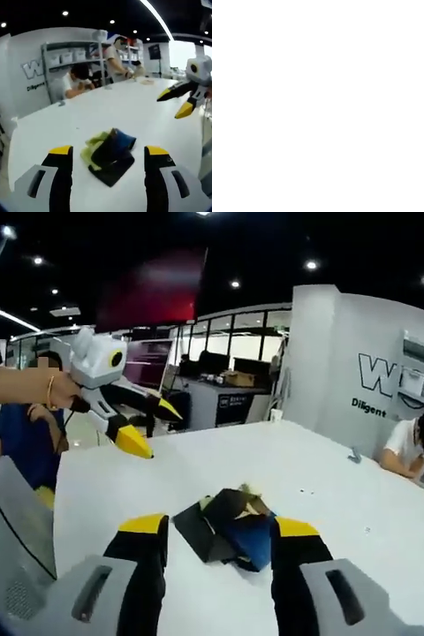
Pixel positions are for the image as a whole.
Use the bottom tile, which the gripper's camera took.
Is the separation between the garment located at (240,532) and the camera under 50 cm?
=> yes
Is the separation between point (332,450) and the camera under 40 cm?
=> no
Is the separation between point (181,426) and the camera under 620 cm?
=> yes
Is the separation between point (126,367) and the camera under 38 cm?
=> no
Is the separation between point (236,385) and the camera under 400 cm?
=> yes
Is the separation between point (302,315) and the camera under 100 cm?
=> no
